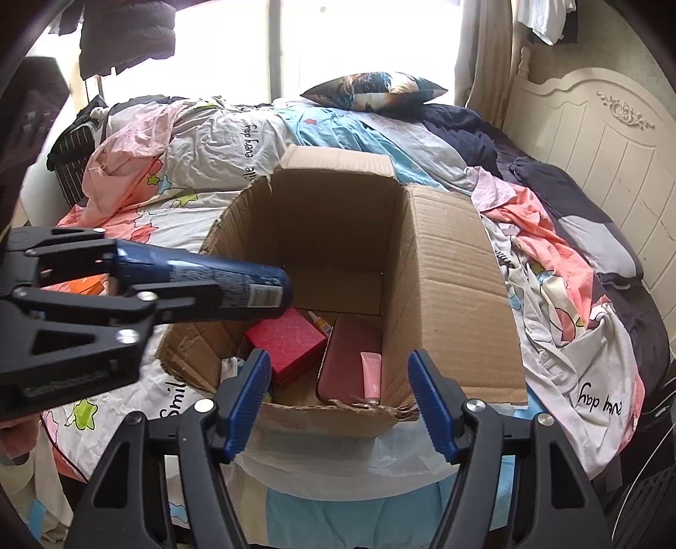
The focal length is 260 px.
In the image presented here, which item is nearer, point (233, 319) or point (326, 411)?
point (326, 411)

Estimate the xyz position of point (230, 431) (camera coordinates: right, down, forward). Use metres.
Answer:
(-0.034, 0.044, 0.067)

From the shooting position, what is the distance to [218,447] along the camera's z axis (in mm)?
61

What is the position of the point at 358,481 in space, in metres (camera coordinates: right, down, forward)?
(0.017, 0.163, 0.176)

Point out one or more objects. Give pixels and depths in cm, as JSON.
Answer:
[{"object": "red box", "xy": [285, 340], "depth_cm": 26.8}, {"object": "pink tube", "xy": [372, 375], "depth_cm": 25.8}, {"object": "maroon case", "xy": [347, 359], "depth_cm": 26.8}]

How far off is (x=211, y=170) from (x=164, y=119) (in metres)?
0.282

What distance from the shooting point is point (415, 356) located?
0.359ft

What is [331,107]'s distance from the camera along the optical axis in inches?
28.57

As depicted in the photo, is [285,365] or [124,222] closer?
[285,365]

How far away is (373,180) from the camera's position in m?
0.279

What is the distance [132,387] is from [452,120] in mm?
971

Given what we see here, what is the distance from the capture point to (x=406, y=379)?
161 millimetres

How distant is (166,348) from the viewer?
0.138 m

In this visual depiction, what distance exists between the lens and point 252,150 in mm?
536

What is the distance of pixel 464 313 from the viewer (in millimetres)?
160

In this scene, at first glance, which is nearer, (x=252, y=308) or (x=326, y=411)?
(x=326, y=411)

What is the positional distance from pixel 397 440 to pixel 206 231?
471mm

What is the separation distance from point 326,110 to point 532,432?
2.629 ft
